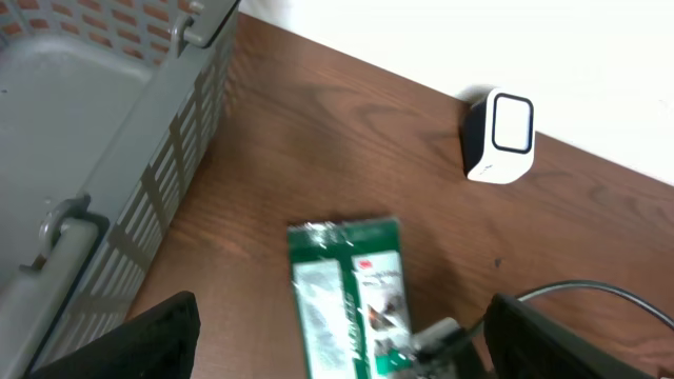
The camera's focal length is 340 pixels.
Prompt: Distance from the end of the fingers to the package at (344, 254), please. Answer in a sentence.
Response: Distance from the claw tips to the package is estimated at 32.7 cm.

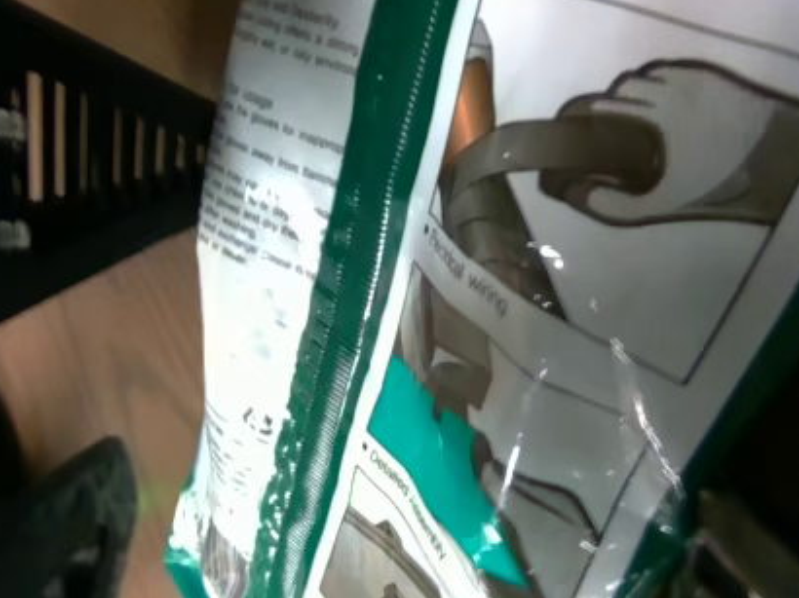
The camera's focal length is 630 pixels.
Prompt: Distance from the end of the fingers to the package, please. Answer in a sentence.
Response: Distance from the claw tips to the package is estimated at 6.1 cm.

